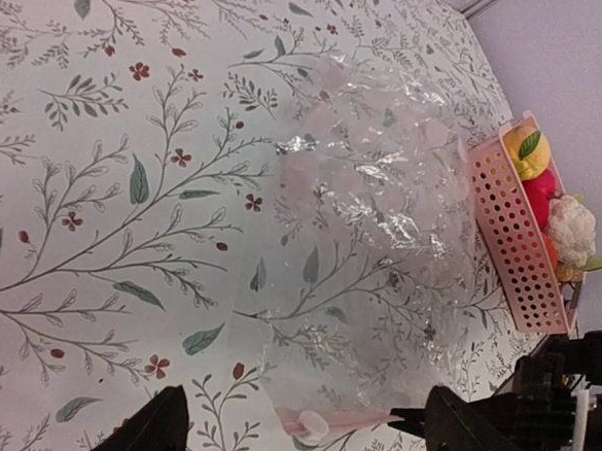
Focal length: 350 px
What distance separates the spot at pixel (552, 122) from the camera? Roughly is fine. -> 612 millimeters.
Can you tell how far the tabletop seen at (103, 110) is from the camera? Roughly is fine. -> 210 millimeters.
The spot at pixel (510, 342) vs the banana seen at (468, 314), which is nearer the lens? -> I don't see a banana.
